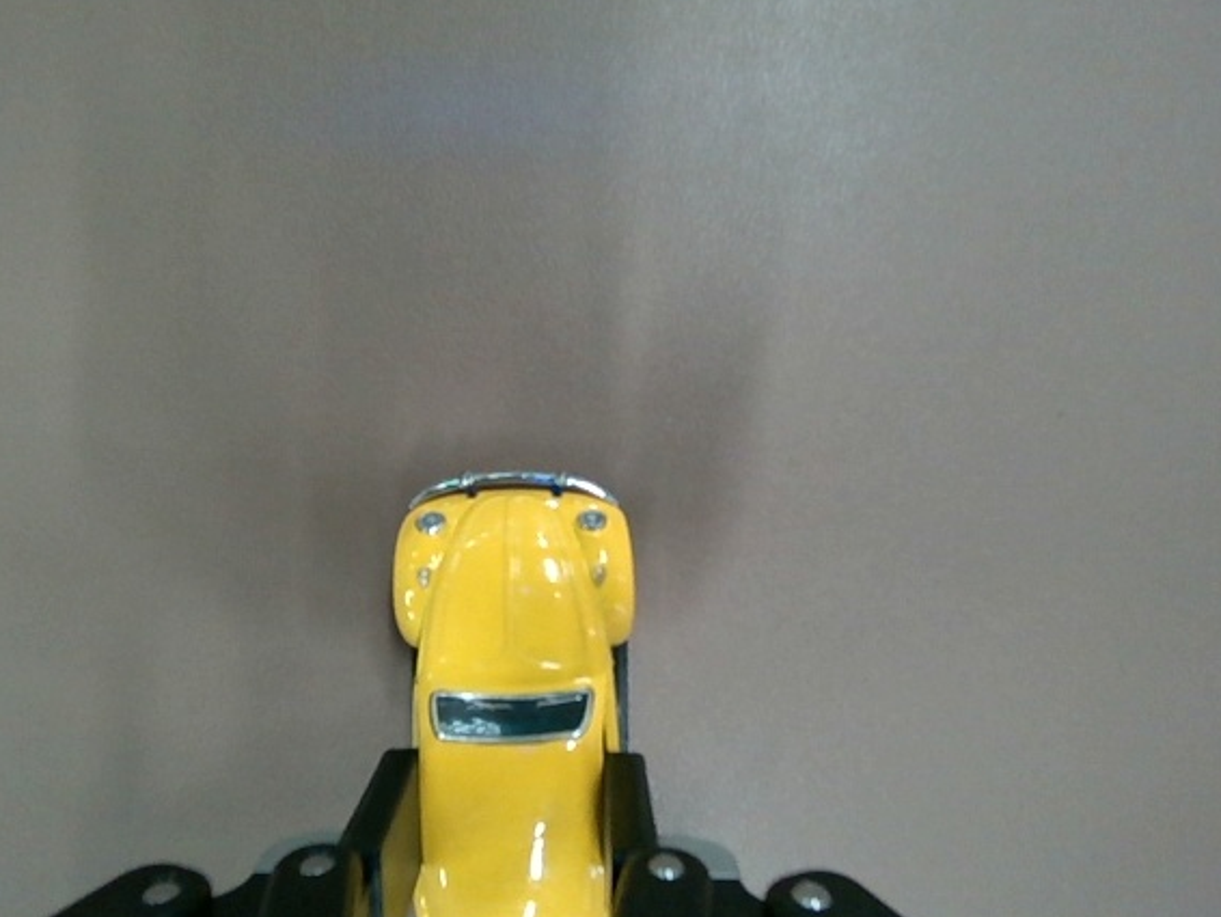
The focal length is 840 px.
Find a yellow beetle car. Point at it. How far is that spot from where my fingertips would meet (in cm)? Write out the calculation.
Where the fingertips would meet: at (517, 801), depth ≈ 16.4 cm
Yellow beetle car: at (512, 559), depth ≈ 14.7 cm
Ahead = object depth − fingertip depth = 14.7 − 16.4 = -1.7 cm
Right of the fingertips ≈ 0.0 cm
Down from the fingertips ≈ -4.9 cm
Distance = √(ahead² + right² + down²) = √((-1.7)² + 0.0² + (-4.9)²) = 5.2 cm
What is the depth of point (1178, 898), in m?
0.189
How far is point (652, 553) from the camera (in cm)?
17.3
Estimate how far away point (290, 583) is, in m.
0.172
